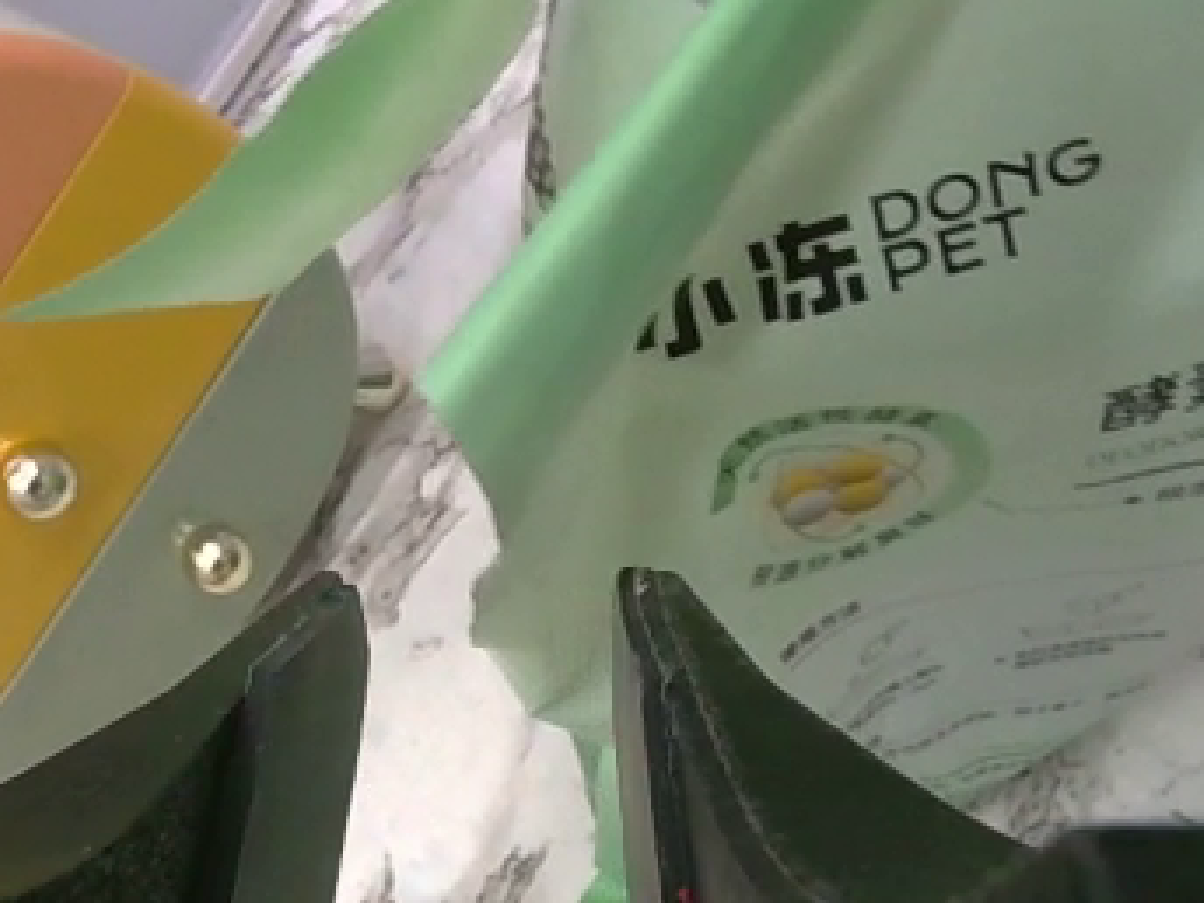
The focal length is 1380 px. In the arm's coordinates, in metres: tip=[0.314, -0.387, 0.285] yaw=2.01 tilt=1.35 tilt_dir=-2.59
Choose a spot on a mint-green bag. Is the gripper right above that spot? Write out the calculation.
Mint-green bag: pixel (1023, 169)
Where the gripper would land: (987, 885)
Error right in the image ≈ 0.059 m
Error up in the image ≈ 0.062 m
Image right, in the arm's axes = (cos(yaw), sin(yaw)) = (cos(2.01), sin(2.01)) = (-0.425, 0.905)
Image up, in the arm's axes = (-sin(yaw), cos(yaw)) = (-0.905, -0.425)
Move = error right · image right + error up · image up = 0.059 · (-0.425, 0.905) + 0.062 · (-0.905, -0.425) = (-0.081, 0.027) m
Goal = tip + move = (0.314, -0.387) + (-0.081, 0.027) = (0.233, -0.360) m
Distance to move = √((-0.081)² + 0.027²) = 0.085 m
Lined up (within 0.02 m)? 0.085 ≥ 0.02, so no
